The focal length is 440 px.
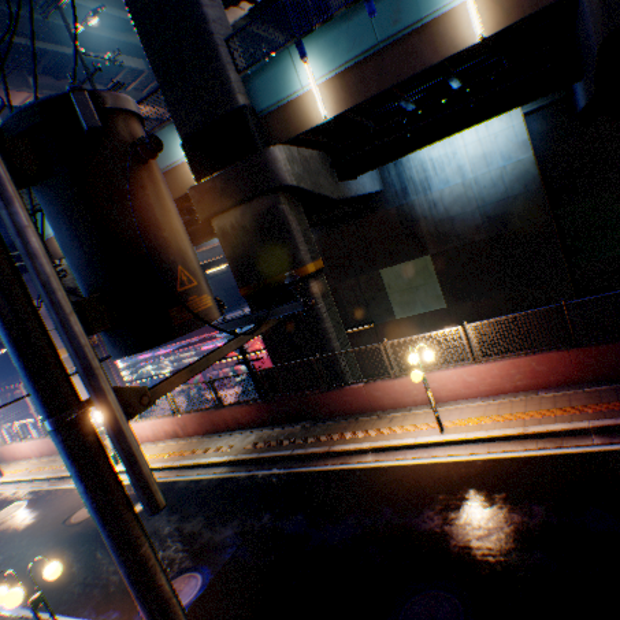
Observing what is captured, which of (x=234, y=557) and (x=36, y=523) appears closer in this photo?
(x=234, y=557)

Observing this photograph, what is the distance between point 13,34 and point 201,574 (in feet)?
34.8

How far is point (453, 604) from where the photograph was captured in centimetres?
685

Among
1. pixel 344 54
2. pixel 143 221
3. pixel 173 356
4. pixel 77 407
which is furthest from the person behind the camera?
pixel 173 356

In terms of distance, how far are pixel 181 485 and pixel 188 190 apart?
10.5m

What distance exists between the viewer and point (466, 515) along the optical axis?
8533 mm

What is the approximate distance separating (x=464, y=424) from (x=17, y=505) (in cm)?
1905

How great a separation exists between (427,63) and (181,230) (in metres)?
12.1

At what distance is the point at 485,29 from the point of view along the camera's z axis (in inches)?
449

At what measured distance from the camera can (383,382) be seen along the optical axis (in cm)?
1360

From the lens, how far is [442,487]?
960 cm

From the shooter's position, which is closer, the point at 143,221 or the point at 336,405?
the point at 143,221

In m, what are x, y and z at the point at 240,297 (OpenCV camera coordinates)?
(-11.46, -2.16, 74.77)

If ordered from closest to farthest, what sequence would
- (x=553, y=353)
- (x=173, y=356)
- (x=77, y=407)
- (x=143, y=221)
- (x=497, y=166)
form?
(x=77, y=407) → (x=143, y=221) → (x=553, y=353) → (x=497, y=166) → (x=173, y=356)

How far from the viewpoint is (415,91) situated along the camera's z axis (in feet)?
48.6

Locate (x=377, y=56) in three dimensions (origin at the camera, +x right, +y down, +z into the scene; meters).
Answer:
(2.05, -7.62, 12.91)

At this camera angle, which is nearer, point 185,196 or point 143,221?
point 143,221

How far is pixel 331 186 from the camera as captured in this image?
17.6 m

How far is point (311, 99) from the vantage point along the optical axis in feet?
46.8

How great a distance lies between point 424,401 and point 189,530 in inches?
294

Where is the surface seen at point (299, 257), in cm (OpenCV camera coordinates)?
(-33, -187, 1561)

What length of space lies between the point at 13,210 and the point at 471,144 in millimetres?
21428

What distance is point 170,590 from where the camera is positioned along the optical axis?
2756mm
